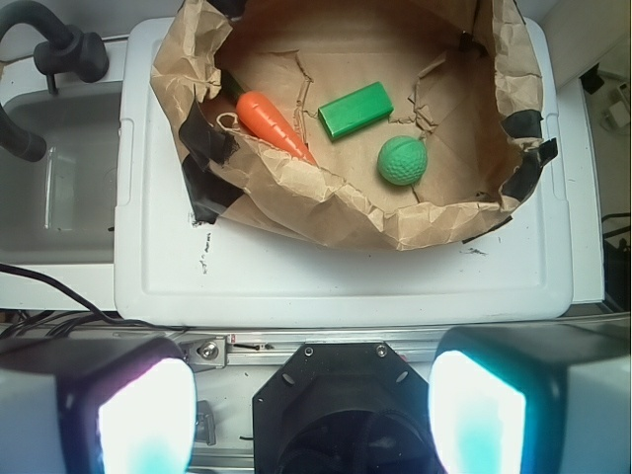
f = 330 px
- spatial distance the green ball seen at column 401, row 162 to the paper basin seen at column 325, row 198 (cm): 11.1
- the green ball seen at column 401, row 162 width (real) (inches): 1.5
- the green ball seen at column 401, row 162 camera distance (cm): 25.5
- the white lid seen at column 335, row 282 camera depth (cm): 28.3
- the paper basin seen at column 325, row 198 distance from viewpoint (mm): 176
